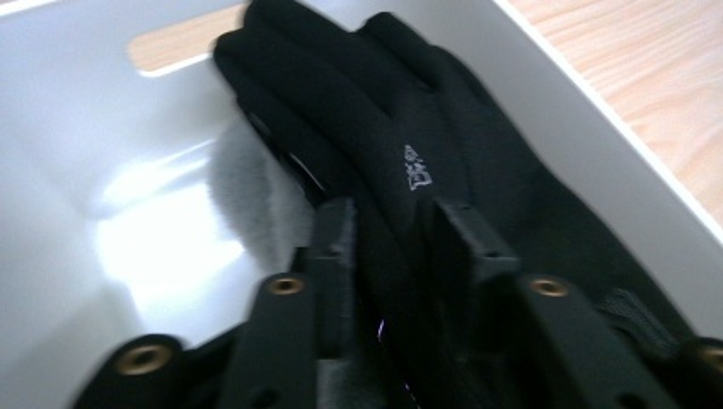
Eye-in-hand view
- How far off is the white bin @ (x=77, y=154) from whoever took this picture? No need to be exact.
- ~17 cm
- Taking depth into account, what's the distance between point (x=694, y=230) and the white bin @ (x=77, y=154)? No need to be exact.
- ~25 cm
- Not the pixel distance, the real one: how far is point (x=65, y=157) from point (x=258, y=29)? No need to be exact.
- ~10 cm
- Need the closer of point (x=705, y=363) and point (x=382, y=174) to the camera.
- point (x=705, y=363)
- Does the camera see point (x=65, y=157) from a shorter distance than point (x=694, y=230)? True or false?
- false
- From the camera, how far is point (x=258, y=29)? No need to be exact.
- ~14 cm
- Distance of point (x=275, y=132) from the lens? No need to be exact.
- ~13 cm
